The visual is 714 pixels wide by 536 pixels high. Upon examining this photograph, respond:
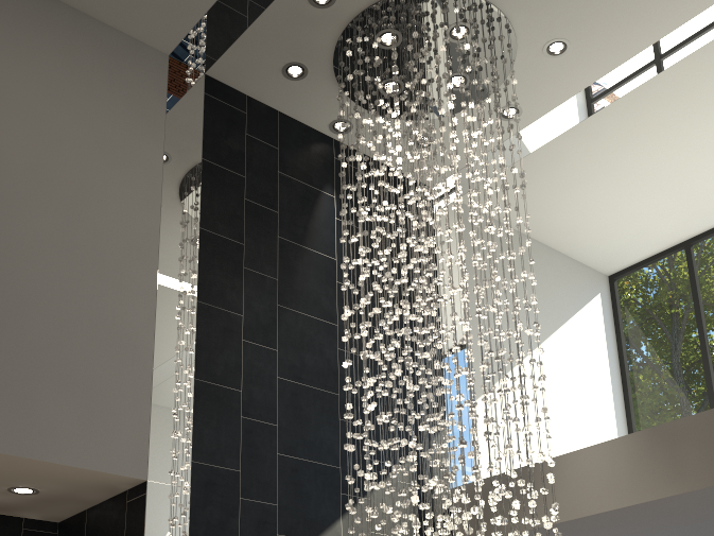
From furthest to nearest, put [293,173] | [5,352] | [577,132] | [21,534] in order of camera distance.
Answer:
[577,132]
[293,173]
[21,534]
[5,352]

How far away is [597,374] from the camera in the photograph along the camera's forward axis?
9.03 meters

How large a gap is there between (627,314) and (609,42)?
3463 millimetres

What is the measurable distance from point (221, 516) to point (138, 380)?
3.24 feet

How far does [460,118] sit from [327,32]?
140cm

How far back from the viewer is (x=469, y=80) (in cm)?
651

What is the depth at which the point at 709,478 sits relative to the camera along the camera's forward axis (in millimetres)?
5741

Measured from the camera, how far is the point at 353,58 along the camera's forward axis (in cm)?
694

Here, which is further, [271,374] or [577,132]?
[577,132]

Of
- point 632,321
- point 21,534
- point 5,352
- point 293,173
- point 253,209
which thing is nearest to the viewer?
point 5,352

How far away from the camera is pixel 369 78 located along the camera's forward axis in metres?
6.53

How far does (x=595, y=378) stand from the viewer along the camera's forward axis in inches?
353

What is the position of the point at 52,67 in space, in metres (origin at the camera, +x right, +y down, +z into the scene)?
(-1.94, -1.25, 6.12)

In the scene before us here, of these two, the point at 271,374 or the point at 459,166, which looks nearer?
the point at 271,374

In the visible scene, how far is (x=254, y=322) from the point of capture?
6.37 meters

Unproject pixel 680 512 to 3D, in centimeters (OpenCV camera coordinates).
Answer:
(227, 170, 628)

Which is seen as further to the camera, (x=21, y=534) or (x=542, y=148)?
(x=542, y=148)

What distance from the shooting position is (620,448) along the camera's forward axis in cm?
632

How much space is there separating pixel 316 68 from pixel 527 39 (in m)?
1.50

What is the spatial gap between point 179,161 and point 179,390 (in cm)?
167

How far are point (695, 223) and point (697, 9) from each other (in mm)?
2831

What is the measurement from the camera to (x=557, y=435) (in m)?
8.21

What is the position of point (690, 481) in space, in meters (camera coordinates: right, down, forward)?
(2.16, 1.37, 5.83)
